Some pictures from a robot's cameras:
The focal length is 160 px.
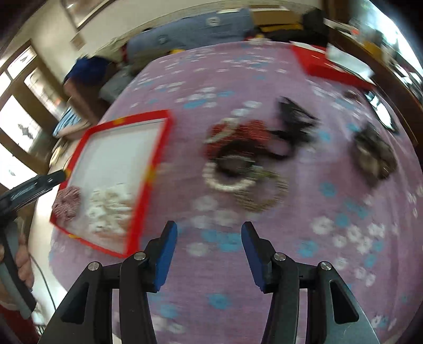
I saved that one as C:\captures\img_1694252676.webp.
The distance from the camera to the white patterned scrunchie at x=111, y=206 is 196mm.
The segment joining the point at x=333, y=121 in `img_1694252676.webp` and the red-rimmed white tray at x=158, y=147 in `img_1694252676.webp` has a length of 316mm.
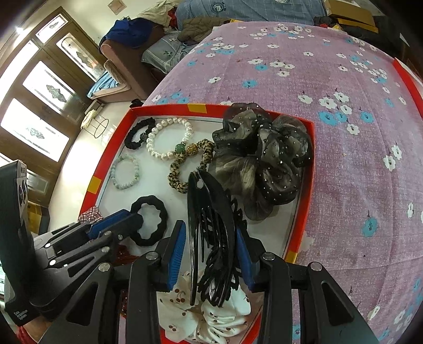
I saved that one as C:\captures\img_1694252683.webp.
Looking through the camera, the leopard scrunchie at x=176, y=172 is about 174mm away.
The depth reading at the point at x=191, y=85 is 249mm.
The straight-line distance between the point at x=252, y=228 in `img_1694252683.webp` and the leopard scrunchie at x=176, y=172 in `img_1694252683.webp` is 96mm.
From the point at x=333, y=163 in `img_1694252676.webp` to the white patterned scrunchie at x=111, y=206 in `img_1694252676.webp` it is 326mm.
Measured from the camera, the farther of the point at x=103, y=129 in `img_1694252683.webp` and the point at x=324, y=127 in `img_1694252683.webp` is the point at x=103, y=129 in `img_1694252683.webp`.
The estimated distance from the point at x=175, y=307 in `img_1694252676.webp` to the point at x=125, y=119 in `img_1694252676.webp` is 357mm.
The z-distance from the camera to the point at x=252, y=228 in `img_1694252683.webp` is 141mm.
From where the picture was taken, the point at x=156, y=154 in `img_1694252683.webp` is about 191mm away.
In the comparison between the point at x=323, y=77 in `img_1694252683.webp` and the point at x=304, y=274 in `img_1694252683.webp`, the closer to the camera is the point at x=304, y=274 in `img_1694252683.webp`.
